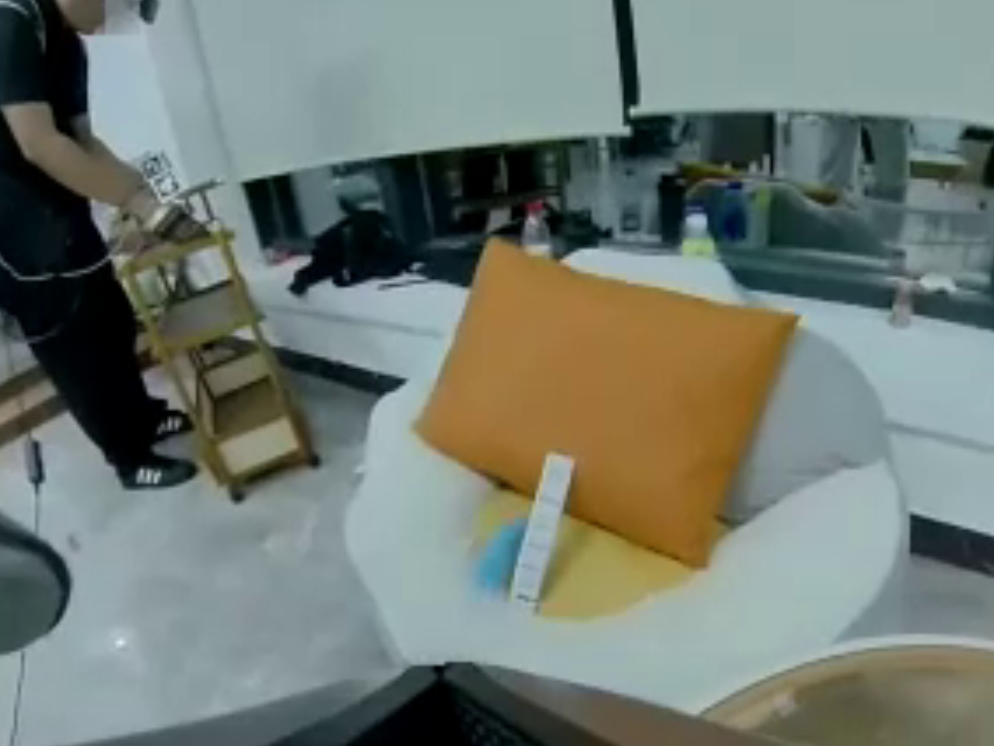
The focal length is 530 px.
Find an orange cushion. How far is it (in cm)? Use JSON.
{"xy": [635, 380], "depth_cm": 72.5}
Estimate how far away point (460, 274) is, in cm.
147.5
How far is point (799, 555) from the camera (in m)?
0.591
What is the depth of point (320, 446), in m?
1.563
